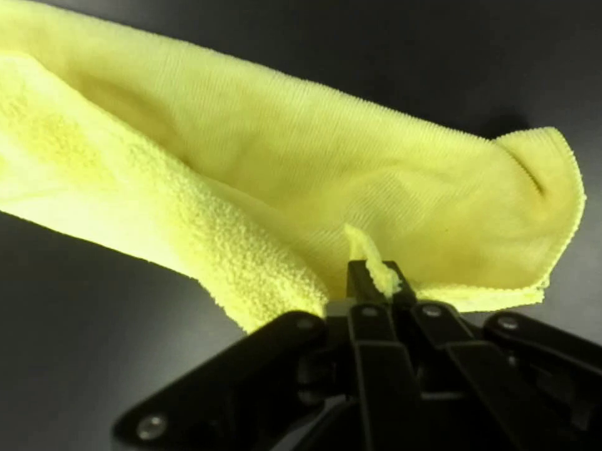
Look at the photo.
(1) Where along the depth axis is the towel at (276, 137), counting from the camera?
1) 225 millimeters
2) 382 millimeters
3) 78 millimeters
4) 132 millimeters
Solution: 1
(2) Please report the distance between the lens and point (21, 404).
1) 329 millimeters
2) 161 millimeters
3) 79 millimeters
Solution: 1
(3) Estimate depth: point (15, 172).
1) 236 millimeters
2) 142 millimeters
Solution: 1
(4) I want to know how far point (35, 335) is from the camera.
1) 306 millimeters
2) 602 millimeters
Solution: 1
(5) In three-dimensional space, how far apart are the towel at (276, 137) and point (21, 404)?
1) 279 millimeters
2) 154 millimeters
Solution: 1
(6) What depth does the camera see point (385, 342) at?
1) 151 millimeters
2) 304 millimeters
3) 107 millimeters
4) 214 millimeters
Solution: 3
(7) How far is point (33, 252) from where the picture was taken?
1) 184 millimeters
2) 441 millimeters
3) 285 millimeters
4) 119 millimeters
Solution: 3
